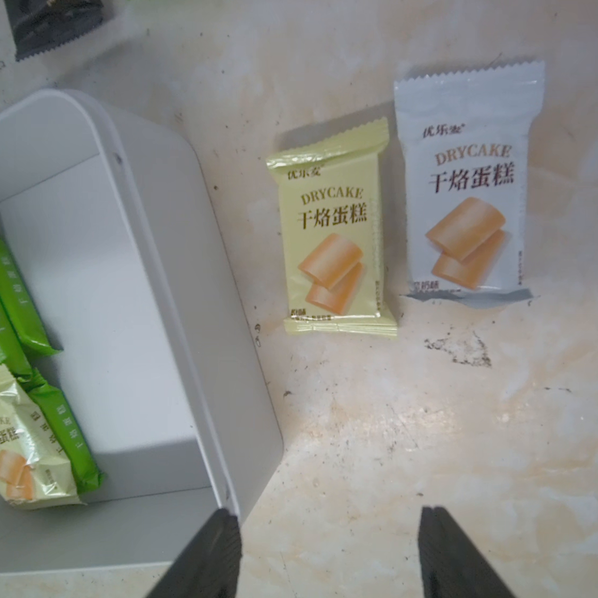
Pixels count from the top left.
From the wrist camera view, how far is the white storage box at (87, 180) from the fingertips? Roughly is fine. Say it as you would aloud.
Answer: One hundred ninety-nine millimetres.
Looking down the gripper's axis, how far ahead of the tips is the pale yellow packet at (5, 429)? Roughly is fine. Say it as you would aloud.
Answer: Eighty-four millimetres.
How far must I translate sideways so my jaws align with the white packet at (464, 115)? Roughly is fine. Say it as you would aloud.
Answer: Fifty millimetres to the right.
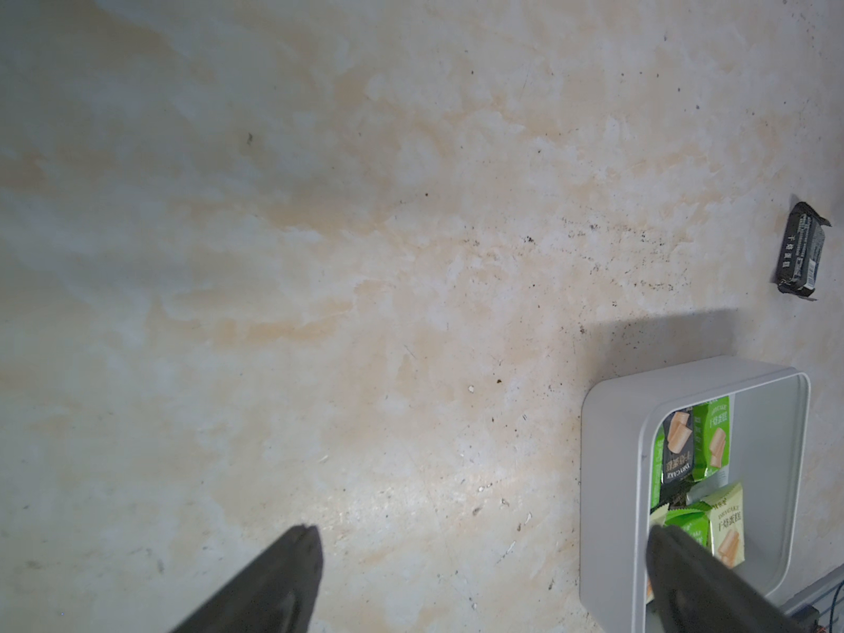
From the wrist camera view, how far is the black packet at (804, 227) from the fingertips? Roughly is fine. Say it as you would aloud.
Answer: Four hundred sixteen millimetres.
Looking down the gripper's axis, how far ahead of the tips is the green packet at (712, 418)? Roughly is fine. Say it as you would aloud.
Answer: One hundred sixty-five millimetres.
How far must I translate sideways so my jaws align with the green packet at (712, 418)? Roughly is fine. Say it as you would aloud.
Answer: Two hundred three millimetres to the right.
